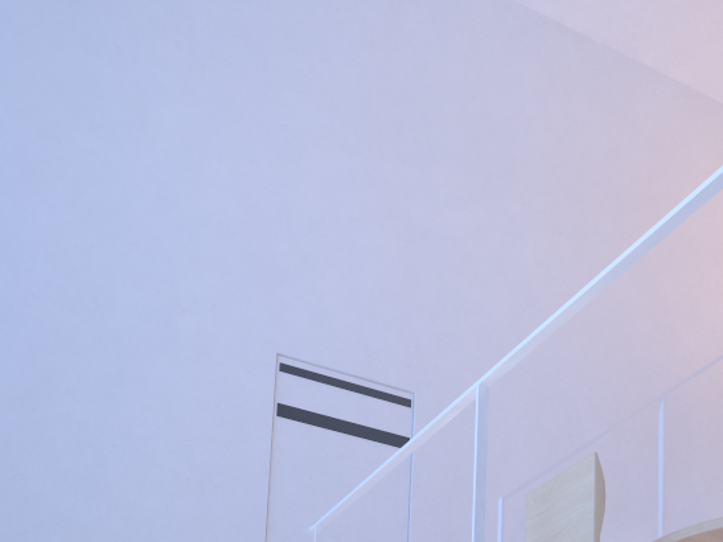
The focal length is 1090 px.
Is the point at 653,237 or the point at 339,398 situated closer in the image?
the point at 653,237

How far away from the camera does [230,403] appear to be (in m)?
2.72

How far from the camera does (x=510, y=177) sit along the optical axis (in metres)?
3.43

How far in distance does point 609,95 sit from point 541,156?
0.38m

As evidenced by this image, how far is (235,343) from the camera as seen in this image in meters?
2.81

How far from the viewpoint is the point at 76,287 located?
2.71 metres

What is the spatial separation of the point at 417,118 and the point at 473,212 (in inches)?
10.9

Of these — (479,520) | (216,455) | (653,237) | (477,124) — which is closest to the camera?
(653,237)

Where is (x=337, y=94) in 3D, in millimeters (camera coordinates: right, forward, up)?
(-54, 3288, 408)

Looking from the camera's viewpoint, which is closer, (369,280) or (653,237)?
(653,237)

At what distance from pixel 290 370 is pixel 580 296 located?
1.45 meters

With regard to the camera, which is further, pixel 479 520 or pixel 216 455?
pixel 216 455

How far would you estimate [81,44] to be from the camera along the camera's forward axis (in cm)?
302

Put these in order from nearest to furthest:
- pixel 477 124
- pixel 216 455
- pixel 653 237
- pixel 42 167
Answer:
1. pixel 653 237
2. pixel 216 455
3. pixel 42 167
4. pixel 477 124

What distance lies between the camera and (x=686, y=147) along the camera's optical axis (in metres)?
3.81

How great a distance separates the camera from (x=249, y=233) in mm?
2971

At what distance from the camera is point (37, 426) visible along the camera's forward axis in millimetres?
2505

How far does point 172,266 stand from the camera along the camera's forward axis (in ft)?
9.31

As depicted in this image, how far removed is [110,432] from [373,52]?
1.35 meters

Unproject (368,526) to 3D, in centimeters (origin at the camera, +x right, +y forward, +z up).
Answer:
(1, 272, -58)

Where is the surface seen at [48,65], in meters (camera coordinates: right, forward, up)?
(-0.70, 2.95, 0.41)

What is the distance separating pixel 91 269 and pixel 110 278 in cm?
4

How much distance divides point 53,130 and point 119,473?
31.2 inches
